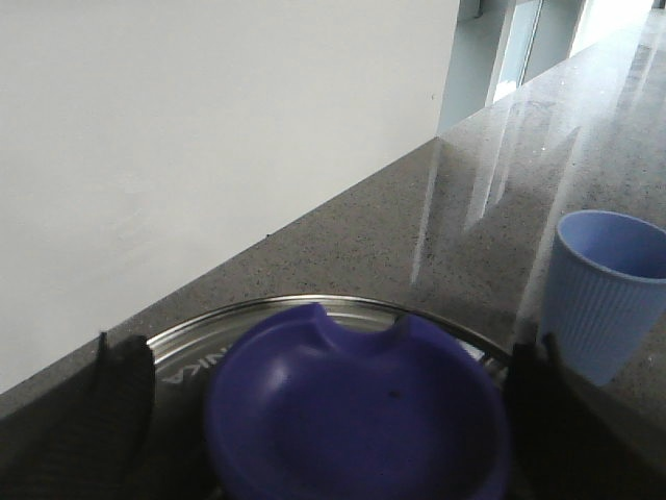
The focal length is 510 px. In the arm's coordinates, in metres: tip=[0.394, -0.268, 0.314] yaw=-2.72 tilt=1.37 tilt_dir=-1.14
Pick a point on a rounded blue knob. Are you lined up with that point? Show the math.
Rounded blue knob: at (354, 411)
Spot straight below the gripper: (331, 375)
Offset right in the image ≈ 0.005 m
Offset up in the image ≈ -0.009 m
Image right, in the arm's axes = (cos(yaw), sin(yaw)) = (cos(-2.72), sin(-2.72)) = (-0.912, -0.409)
Image up, in the arm's axes = (-sin(yaw), cos(yaw)) = (0.409, -0.912)
Move = offset right × image right + offset up × image up = 0.005 × (-0.912, -0.409) + (-0.009) × (0.409, -0.912) = (-0.008, 0.006) m
Goal = tip + move = (0.394, -0.268) + (-0.008, 0.006) = (0.386, -0.262) m
Distance to move = √((-0.008)² + 0.006²) = 0.010 m
Lined up (within 0.02 m)? 0.010 < 0.02, so yes
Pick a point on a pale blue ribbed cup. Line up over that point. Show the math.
Pale blue ribbed cup: at (604, 293)
Spot straight below the gripper: (331, 375)
Offset right in the image ≈ 0.171 m
Offset up in the image ≈ 0.169 m
Image right, in the arm's axes = (cos(yaw), sin(yaw)) = (cos(-2.72), sin(-2.72)) = (-0.912, -0.409)
Image up, in the arm's axes = (-sin(yaw), cos(yaw)) = (0.409, -0.912)
Move = offset right × image right + offset up × image up = 0.171 × (-0.912, -0.409) + 0.169 × (0.409, -0.912) = (-0.087, -0.224) m
Goal = tip + move = (0.394, -0.268) + (-0.087, -0.224) = (0.307, -0.492) m
Distance to move = √((-0.087)² + (-0.224)²) = 0.240 m
Lined up to begin with (within 0.02 m)? 0.240 ≥ 0.02, so no
